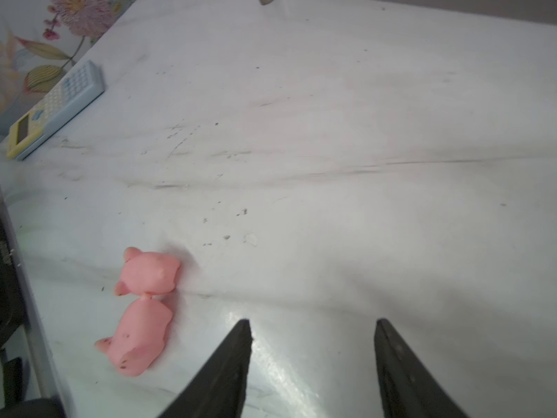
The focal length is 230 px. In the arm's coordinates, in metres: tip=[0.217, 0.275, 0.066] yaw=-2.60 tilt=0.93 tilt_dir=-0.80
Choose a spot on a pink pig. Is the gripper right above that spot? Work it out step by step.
Pink pig: pixel (135, 346)
Going straight down, the gripper lands at: (339, 328)
Offset right in the picture ≈ -0.131 m
Offset up in the picture ≈ -0.011 m
Picture right, in the arm's axes = (cos(yaw), sin(yaw)) = (cos(-2.60), sin(-2.60)) = (-0.857, -0.516)
Picture up, in the arm's axes = (-sin(yaw), cos(yaw)) = (0.516, -0.857)
Move = offset right × picture right + offset up × picture up = -0.131 × (-0.857, -0.516) + (-0.011) × (0.516, -0.857) = (0.107, 0.077) m
Goal = tip + move = (0.217, 0.275) + (0.107, 0.077) = (0.324, 0.352) m
Length of the move = √(0.107² + 0.077²) = 0.132 m
Lined up (within 0.02 m)? 0.132 ≥ 0.02, so no
